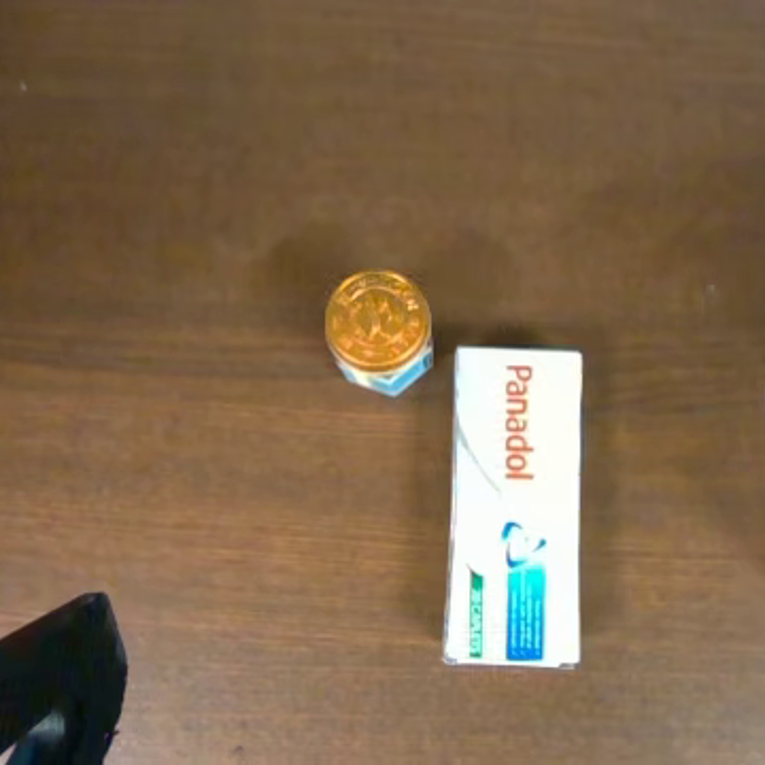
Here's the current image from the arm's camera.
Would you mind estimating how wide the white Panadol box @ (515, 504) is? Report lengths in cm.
Something like 4.8 cm.

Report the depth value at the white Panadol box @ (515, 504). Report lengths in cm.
Maybe 26.2 cm.

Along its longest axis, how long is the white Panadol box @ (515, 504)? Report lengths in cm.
It's 11.9 cm long.

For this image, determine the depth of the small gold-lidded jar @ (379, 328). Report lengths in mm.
About 256 mm.

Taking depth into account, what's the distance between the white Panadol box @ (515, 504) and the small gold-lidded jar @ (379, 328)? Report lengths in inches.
Estimated: 3.3 in.

